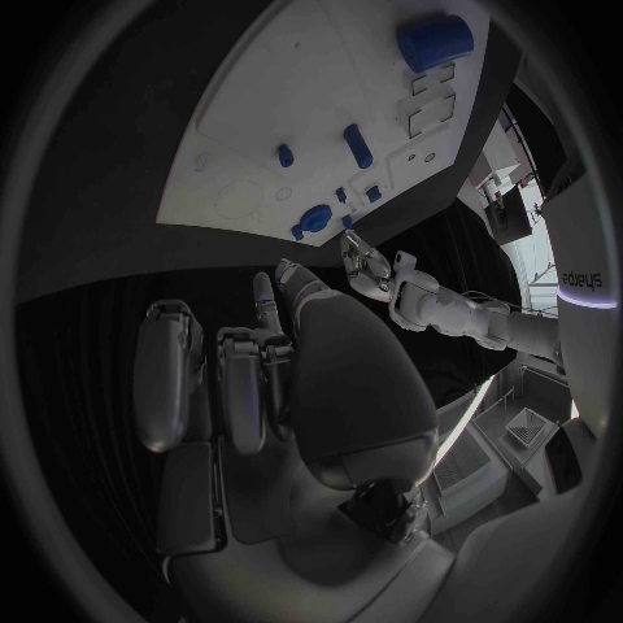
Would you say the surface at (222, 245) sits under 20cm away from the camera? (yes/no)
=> No.
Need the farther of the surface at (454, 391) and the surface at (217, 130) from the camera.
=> The surface at (454, 391).
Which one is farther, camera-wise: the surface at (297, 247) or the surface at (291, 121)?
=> The surface at (297, 247).
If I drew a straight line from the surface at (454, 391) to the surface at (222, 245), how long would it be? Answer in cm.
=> 161.2cm.
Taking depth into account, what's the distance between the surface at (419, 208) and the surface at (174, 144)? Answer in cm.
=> 65.1cm.
